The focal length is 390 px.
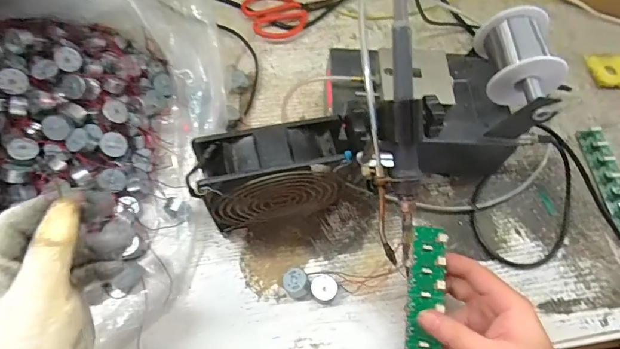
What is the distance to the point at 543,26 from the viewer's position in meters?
0.355

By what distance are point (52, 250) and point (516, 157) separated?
446 millimetres

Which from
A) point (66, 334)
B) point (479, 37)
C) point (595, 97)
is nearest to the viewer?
point (66, 334)

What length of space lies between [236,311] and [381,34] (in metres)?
0.384

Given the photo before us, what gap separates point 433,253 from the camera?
0.335 meters

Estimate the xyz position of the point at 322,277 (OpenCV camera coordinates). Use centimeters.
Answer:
(1.1, 9.6, 36.0)

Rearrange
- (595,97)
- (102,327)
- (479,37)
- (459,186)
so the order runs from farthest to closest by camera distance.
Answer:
(595,97) > (459,186) > (479,37) > (102,327)

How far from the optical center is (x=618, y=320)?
0.366 meters

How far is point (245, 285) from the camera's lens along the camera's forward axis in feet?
1.190

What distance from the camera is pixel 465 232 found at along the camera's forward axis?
39.9cm

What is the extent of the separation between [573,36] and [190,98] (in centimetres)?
51.6

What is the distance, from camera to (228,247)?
37.8 centimetres

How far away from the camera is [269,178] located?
29.2cm

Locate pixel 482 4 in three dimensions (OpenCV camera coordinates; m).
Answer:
(0.241, -0.237, 0.539)

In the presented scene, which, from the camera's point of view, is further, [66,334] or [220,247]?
[220,247]

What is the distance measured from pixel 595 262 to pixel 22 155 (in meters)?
0.569

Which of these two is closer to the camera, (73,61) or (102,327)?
(102,327)

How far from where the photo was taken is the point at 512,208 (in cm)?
41.4

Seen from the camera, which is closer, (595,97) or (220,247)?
(220,247)

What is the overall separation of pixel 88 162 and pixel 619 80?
62.6 centimetres

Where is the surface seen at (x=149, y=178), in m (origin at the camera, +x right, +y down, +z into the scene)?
(-0.160, 0.004, 0.385)

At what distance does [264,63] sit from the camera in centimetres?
47.7

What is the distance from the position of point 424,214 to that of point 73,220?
0.316m
